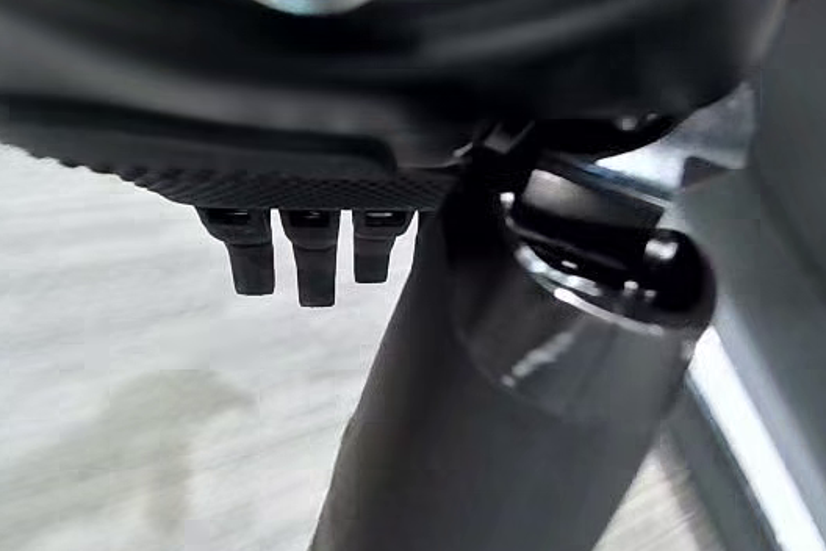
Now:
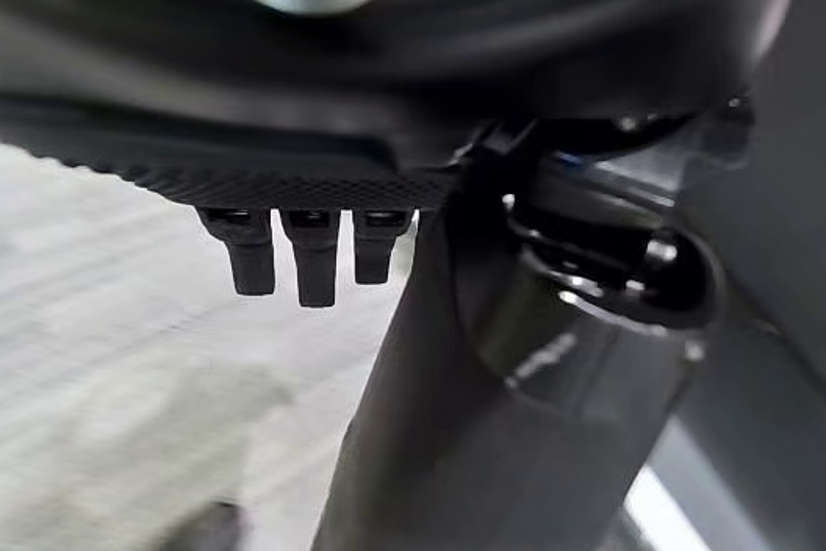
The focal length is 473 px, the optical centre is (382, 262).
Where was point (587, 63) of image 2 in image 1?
on the gripper
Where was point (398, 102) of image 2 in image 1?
on the gripper
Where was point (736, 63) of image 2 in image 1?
on the gripper
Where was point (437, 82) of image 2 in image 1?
on the gripper
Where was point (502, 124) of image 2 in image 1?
on the gripper
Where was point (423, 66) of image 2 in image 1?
on the gripper
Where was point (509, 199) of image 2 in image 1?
on the gripper
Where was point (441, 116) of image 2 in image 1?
on the gripper
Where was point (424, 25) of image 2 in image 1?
on the gripper
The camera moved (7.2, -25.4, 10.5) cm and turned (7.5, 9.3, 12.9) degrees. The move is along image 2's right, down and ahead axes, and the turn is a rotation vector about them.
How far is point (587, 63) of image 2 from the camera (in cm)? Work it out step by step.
In image 1: it moves with the camera, so can't triangulate
Estimated depth: about 5.2 cm
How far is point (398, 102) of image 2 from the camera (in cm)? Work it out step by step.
In image 1: it moves with the camera, so can't triangulate
Estimated depth: about 5.5 cm
